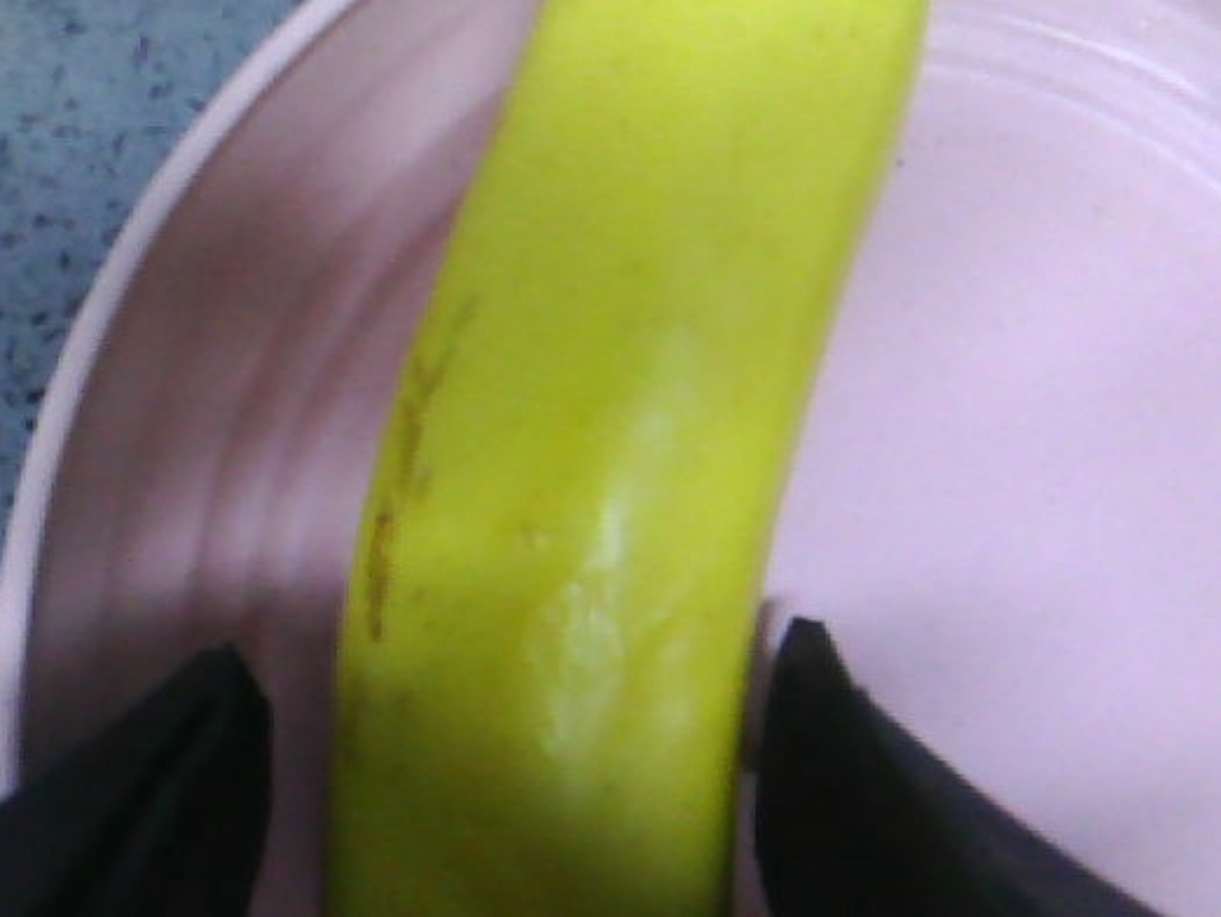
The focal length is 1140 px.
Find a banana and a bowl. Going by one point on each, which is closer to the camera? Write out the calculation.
Banana: pixel (611, 366), depth ≈ 9.5 cm
Bowl: pixel (1037, 518), depth ≈ 14.4 cm
Comparison: 9.5 < 14.4
Answer: banana
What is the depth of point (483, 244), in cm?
10.0
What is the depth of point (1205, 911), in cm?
14.2
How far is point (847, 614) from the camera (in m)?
0.141
